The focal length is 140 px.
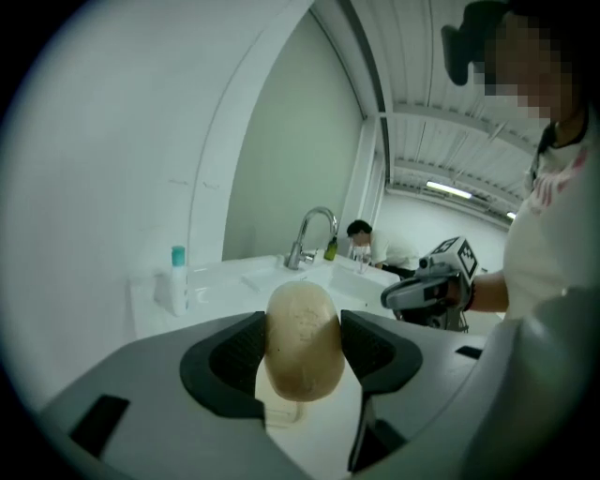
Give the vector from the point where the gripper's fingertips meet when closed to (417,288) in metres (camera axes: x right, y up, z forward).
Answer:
(0.159, -0.016, 0.055)

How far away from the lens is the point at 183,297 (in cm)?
20.3

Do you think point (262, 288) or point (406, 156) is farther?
point (406, 156)

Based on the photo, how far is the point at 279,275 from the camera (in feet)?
1.572

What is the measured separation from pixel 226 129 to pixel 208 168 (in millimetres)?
108

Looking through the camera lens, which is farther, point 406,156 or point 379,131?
point 406,156

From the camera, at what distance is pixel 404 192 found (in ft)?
12.243

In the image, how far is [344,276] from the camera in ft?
2.446

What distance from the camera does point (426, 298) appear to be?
0.158 meters

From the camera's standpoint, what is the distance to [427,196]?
3.402 m

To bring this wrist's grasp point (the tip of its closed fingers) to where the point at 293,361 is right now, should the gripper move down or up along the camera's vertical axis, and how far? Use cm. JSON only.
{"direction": "down", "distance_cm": 2.1}

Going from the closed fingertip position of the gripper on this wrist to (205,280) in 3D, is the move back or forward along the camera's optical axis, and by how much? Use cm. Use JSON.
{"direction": "forward", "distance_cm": 19.5}

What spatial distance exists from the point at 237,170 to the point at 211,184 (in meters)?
0.258

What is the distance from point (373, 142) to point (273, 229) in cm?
187.9

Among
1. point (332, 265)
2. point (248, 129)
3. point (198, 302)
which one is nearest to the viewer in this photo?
point (198, 302)

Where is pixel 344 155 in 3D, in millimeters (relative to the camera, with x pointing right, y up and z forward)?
(449, 896, 1318)

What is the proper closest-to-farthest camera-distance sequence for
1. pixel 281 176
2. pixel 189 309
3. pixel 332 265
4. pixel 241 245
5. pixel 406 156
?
pixel 189 309
pixel 241 245
pixel 281 176
pixel 332 265
pixel 406 156

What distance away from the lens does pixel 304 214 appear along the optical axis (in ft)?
3.323

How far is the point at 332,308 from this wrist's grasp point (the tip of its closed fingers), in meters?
0.019

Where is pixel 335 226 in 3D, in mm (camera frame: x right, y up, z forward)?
(109, 46, 454)

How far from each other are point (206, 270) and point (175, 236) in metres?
0.113

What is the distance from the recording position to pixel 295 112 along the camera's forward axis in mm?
627

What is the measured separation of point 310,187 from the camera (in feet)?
3.219

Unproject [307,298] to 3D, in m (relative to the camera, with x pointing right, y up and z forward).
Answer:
(0.004, -0.042, 0.098)

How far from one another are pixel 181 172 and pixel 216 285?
10.89 inches

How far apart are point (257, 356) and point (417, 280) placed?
10.50 inches

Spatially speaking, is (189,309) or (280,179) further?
(280,179)
